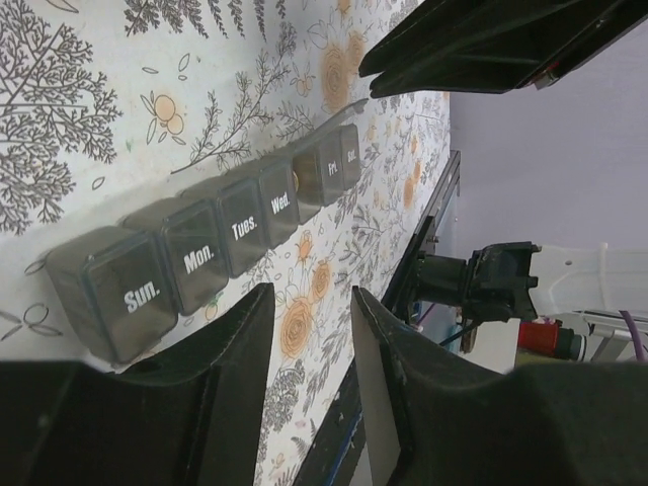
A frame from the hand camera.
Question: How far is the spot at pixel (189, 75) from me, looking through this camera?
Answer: 0.163 m

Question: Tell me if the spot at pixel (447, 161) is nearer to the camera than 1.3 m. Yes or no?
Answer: yes

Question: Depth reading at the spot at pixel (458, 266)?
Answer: 0.489 m

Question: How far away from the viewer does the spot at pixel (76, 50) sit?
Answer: 0.122 m

